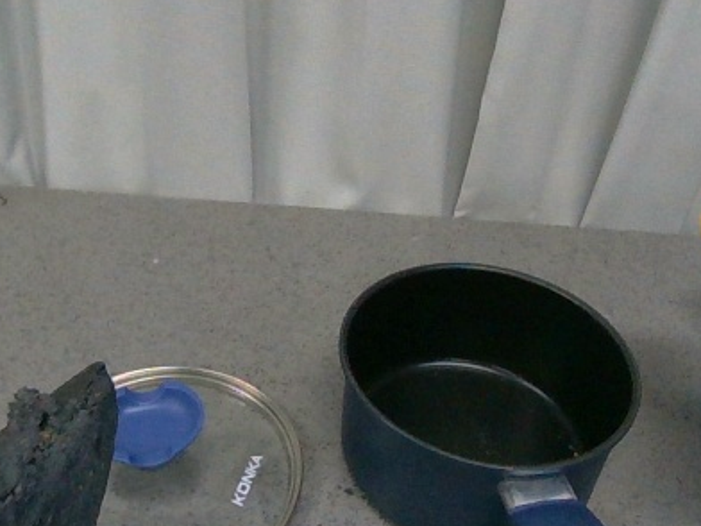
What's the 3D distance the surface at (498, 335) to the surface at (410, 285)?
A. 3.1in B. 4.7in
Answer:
A
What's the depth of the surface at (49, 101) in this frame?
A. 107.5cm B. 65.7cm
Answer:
B
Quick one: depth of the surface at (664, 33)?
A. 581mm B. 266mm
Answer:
A
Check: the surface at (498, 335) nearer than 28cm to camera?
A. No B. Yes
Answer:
A
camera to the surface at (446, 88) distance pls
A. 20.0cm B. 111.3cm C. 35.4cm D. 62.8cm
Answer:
D
